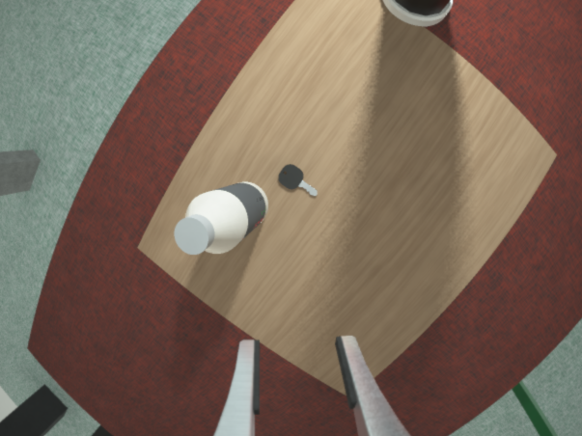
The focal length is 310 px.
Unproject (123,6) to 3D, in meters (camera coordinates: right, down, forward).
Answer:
(-0.857, -1.094, 1.140)

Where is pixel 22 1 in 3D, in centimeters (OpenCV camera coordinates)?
(-194.7, -159.2, 119.4)

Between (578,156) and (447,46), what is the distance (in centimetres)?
25.2

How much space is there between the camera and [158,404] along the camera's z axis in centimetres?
48.3

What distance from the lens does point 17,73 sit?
4.275 feet

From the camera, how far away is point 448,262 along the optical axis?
0.354 meters

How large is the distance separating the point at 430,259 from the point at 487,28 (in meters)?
0.316

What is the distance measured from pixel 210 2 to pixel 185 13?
1.085 metres

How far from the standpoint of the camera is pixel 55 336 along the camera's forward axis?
0.499 metres

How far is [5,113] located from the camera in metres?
1.374

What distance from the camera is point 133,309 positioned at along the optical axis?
439mm

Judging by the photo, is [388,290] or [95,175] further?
[95,175]

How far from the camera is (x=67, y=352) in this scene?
50.3 centimetres

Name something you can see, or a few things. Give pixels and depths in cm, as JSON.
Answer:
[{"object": "bottle", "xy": [221, 218], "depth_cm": 25.0}, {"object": "key", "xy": [294, 178], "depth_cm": 35.7}]

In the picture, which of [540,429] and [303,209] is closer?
[303,209]

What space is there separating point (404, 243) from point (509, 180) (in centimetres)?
16.4

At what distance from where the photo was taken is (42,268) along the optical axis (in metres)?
1.545

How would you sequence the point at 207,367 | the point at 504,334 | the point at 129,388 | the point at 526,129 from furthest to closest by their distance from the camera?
the point at 129,388
the point at 207,367
the point at 504,334
the point at 526,129
